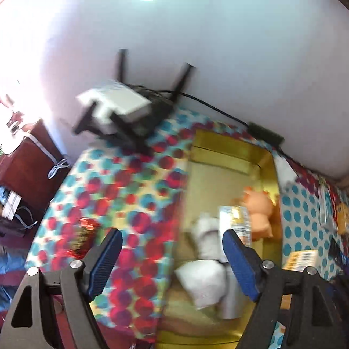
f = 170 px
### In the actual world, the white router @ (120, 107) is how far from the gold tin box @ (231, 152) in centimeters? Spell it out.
Twenty-one centimetres

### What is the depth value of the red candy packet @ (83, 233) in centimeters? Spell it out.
Nineteen centimetres

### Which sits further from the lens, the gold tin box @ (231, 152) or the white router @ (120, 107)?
The gold tin box

